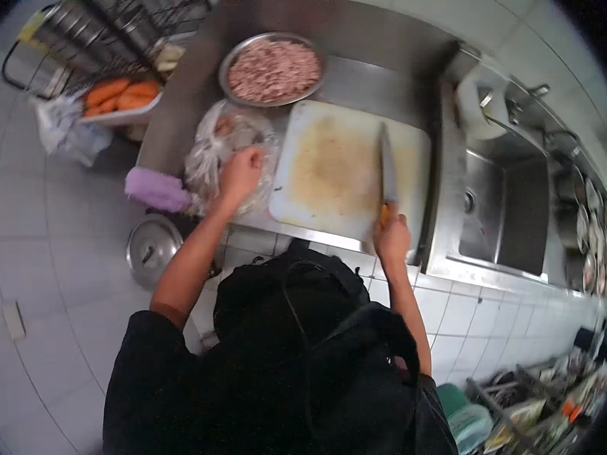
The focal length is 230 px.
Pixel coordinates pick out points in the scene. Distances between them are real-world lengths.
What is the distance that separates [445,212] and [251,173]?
1.505 ft

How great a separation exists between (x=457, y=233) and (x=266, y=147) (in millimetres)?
543

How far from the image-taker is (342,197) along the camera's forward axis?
0.570 metres

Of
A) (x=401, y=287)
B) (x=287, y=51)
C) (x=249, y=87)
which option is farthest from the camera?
(x=249, y=87)

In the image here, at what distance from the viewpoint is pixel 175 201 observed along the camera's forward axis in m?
0.506

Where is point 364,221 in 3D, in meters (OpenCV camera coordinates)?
(0.151, -0.015, 0.567)

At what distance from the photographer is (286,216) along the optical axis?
57.7 centimetres

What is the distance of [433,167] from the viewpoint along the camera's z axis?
1.762 feet

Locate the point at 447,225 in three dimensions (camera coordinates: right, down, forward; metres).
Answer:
(0.360, -0.009, 0.503)

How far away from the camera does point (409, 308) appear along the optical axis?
38.8 centimetres

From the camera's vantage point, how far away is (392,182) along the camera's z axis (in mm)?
549

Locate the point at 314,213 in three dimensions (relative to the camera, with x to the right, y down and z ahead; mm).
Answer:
(26, -35, 572)

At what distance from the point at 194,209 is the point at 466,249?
38.63 inches

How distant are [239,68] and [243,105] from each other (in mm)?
126

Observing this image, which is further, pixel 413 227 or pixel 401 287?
pixel 413 227

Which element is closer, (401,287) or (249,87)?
(401,287)

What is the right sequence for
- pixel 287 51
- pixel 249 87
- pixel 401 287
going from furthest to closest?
pixel 249 87, pixel 287 51, pixel 401 287

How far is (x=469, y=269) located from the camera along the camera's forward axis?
0.503m

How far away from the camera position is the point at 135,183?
1.198 ft

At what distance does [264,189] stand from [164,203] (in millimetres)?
251

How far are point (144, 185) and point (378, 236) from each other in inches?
19.71

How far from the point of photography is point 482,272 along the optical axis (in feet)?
1.676
